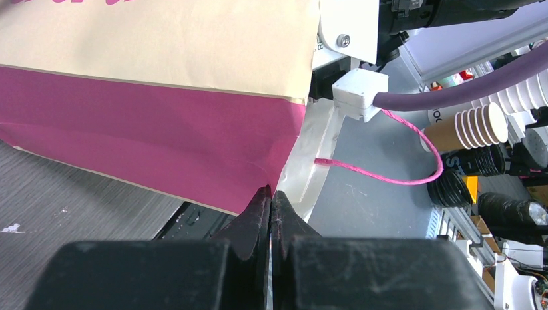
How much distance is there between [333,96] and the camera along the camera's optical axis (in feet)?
0.71

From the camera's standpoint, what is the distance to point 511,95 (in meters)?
0.62

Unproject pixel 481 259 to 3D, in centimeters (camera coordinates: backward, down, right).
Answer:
(-77.9, 28.6, 56.9)

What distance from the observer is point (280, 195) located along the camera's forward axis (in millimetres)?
126

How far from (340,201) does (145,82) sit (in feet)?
1.42

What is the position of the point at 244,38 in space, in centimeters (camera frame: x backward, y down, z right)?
(-11.2, -4.5, -1.2)

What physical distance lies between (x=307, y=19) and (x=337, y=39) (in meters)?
0.02

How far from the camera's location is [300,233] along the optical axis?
0.09m

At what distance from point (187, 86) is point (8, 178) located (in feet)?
0.81

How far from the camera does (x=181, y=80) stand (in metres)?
0.11

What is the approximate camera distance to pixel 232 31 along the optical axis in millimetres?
115

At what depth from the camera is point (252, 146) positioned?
4.90 inches

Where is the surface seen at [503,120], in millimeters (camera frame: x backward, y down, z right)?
(-628, -77, 508)

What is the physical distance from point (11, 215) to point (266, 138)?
265 mm

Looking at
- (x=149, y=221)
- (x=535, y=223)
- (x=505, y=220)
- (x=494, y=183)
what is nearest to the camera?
(x=149, y=221)

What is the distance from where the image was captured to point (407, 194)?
0.64 m

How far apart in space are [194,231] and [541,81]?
734 mm

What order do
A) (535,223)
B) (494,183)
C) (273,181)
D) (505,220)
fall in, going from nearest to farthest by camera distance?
(273,181) → (535,223) → (505,220) → (494,183)

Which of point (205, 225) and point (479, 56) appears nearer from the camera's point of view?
point (205, 225)

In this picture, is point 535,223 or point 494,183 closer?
point 535,223

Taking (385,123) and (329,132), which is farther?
(385,123)

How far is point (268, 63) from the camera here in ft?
0.34

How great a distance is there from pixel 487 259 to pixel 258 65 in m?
0.96
